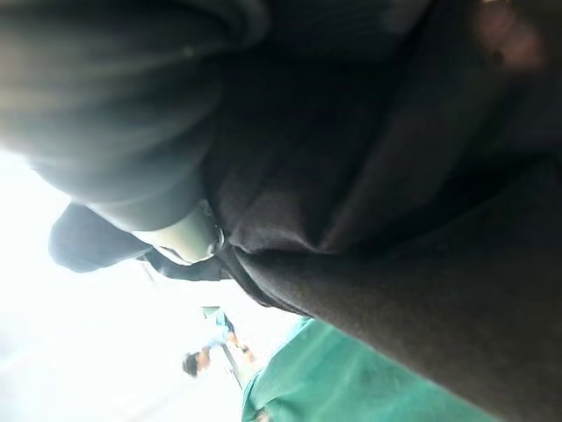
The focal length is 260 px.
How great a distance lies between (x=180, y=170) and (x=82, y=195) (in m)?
0.023

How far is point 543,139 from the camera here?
0.056 metres

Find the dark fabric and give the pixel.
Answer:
(369, 176)

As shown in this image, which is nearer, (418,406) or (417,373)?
(417,373)

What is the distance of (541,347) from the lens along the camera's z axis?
4.7cm

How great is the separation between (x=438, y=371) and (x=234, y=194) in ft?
0.207

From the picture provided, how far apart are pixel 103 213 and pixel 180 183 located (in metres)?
0.024

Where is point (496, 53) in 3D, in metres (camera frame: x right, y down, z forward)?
(0.043, -0.033, 0.051)

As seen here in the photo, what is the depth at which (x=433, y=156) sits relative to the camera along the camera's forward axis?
6.0 cm

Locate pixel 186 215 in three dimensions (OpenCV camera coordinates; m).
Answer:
(-0.025, -0.002, 0.075)

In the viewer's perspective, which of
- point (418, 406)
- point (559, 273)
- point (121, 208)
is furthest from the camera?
point (418, 406)

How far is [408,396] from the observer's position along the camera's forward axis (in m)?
0.162

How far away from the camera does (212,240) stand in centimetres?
8.6

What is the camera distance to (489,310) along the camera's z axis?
2.06 inches

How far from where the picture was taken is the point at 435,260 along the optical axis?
0.061m

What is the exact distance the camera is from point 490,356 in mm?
51

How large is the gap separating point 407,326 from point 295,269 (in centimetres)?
3.0

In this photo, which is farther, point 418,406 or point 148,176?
point 418,406
